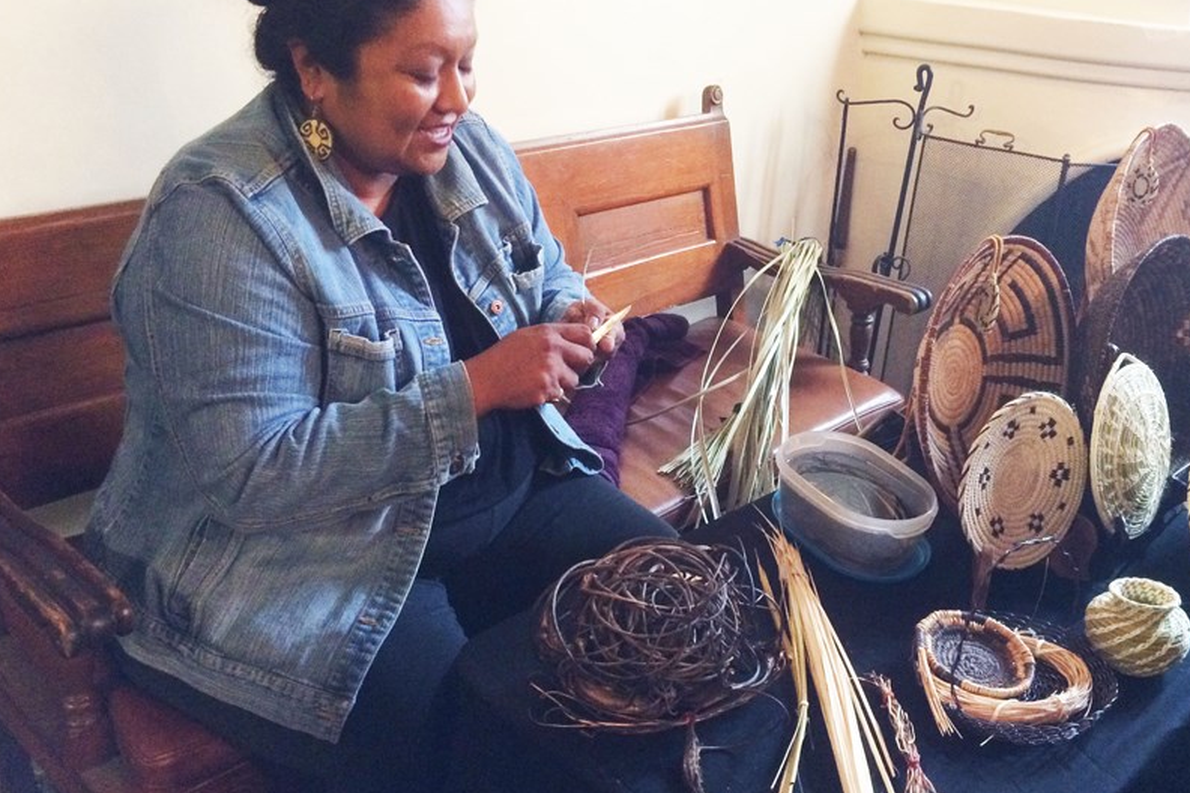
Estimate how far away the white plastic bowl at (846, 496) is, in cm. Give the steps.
Endpoints: (775, 505), (938, 505)
True span ≈ 19.6 cm
Span in the image = 938 − 775 = 163 px
Focal length ≈ 1010 px
Depth = focal length × true span / span in the image = 1010 × 19.6 / 163 = 121.4 cm
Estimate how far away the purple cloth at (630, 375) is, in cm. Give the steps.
Endpoints: (677, 313), (593, 450)
True span ≈ 28.4 cm
Span in the image = √((677 − 593)² + (450 − 313)²) = 161 px
Depth = focal length × true span / span in the image = 1010 × 28.4 / 161 = 178.2 cm
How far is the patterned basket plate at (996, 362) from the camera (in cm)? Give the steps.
Endpoints: (907, 428), (1062, 272)
True span ≈ 29.7 cm
Span in the image = √((1062 − 907)² + (428 − 272)²) = 220 px
Depth = focal length × true span / span in the image = 1010 × 29.7 / 220 = 136.3 cm
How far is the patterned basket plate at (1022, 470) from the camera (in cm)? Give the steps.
Endpoints: (1024, 393), (1024, 569)
True span ≈ 20.4 cm
Span in the image = 569 − 393 = 176 px
Depth = focal length × true span / span in the image = 1010 × 20.4 / 176 = 117.1 cm
